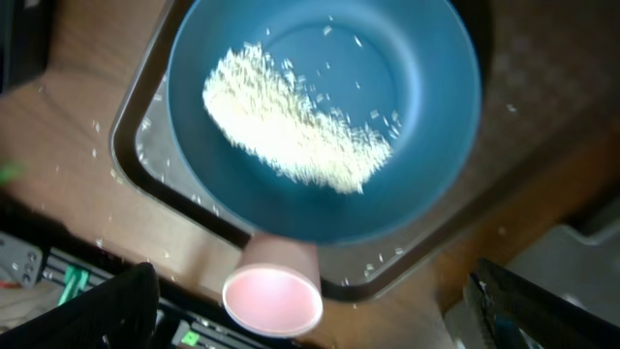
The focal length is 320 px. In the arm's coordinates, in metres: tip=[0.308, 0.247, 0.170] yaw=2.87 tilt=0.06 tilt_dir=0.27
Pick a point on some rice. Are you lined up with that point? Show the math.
Rice: pixel (324, 153)
Where the gripper would land: (319, 120)
Offset right in the image ≈ 0.005 m
Offset up in the image ≈ -0.028 m
Image right, in the arm's axes = (cos(yaw), sin(yaw)) = (cos(2.87), sin(2.87)) = (-0.963, 0.268)
Image up, in the arm's axes = (-sin(yaw), cos(yaw)) = (-0.268, -0.963)
Move = offset right · image right + offset up · image up = 0.005 · (-0.963, 0.268) + (-0.028) · (-0.268, -0.963) = (0.003, 0.028) m
Goal = tip + move = (0.308, 0.247) + (0.003, 0.028) = (0.311, 0.275) m
Distance to move = √(0.003² + 0.028²) = 0.028 m
Lined up (within 0.02 m)? 0.028 ≥ 0.02, so no
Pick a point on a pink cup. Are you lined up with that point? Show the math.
Pink cup: pixel (272, 286)
Where the gripper would land: (319, 120)
Offset right in the image ≈ -0.034 m
Offset up in the image ≈ -0.123 m
Image right, in the arm's axes = (cos(yaw), sin(yaw)) = (cos(2.87), sin(2.87)) = (-0.963, 0.268)
Image up, in the arm's axes = (-sin(yaw), cos(yaw)) = (-0.268, -0.963)
Move = offset right · image right + offset up · image up = -0.034 · (-0.963, 0.268) + (-0.123) · (-0.268, -0.963) = (0.066, 0.109) m
Goal = tip + move = (0.308, 0.247) + (0.066, 0.109) = (0.374, 0.356) m
Distance to move = √(0.066² + 0.109²) = 0.127 m
Lined up (within 0.02 m)? 0.127 ≥ 0.02, so no
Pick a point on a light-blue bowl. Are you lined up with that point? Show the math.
Light-blue bowl: pixel (412, 67)
Where the gripper would land: (319, 120)
Offset right in the image ≈ 0.066 m
Offset up in the image ≈ 0.042 m
Image right, in the arm's axes = (cos(yaw), sin(yaw)) = (cos(2.87), sin(2.87)) = (-0.963, 0.268)
Image up, in the arm's axes = (-sin(yaw), cos(yaw)) = (-0.268, -0.963)
Move = offset right · image right + offset up · image up = 0.066 · (-0.963, 0.268) + 0.042 · (-0.268, -0.963) = (-0.075, -0.023) m
Goal = tip + move = (0.308, 0.247) + (-0.075, -0.023) = (0.233, 0.224) m
Distance to move = √((-0.075)² + (-0.023)²) = 0.078 m
Lined up (within 0.02 m)? 0.078 ≥ 0.02, so no
